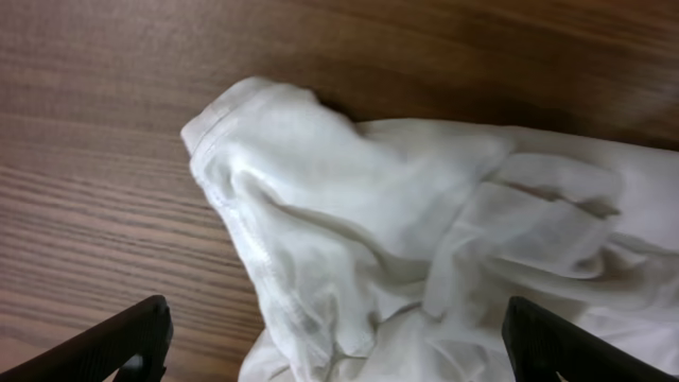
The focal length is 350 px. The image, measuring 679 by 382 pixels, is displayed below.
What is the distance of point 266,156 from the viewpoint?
0.15 meters

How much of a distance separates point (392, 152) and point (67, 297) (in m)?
0.21

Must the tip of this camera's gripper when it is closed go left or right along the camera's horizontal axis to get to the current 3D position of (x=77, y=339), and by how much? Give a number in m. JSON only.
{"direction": "left", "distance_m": 0.051}

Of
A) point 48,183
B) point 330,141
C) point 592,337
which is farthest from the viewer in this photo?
point 48,183

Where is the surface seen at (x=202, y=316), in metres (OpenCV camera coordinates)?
(-0.084, 0.076, 0.209)

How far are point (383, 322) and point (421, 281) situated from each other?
29 mm

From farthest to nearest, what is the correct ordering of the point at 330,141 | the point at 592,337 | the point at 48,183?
the point at 48,183 > the point at 330,141 > the point at 592,337

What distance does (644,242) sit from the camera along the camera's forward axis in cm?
17.2

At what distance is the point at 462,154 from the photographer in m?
0.15

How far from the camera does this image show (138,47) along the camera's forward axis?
151mm

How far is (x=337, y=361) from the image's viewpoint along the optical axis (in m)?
0.18

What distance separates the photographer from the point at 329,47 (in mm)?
154

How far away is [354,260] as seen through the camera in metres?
0.16

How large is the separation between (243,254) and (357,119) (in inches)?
3.26

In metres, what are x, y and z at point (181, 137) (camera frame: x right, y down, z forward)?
(-0.077, -0.026, 0.166)

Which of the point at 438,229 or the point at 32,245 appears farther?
the point at 32,245

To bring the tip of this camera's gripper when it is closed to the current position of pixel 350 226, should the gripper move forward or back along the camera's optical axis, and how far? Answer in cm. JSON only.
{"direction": "forward", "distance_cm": 6.7}

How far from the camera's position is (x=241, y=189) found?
14.5 cm

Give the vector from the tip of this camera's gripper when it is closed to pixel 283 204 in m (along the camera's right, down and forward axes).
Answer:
(-0.024, -0.028, 0.058)

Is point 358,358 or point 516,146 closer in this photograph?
point 516,146

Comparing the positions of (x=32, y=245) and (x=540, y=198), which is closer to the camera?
(x=540, y=198)

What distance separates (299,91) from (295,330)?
0.11m

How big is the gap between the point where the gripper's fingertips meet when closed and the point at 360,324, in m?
0.08

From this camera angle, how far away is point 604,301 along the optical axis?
0.17 metres

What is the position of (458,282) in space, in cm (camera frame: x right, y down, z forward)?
(5.6, 4.3, 16.1)

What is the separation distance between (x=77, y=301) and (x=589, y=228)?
27.6 cm

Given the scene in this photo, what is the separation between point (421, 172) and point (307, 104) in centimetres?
5.8
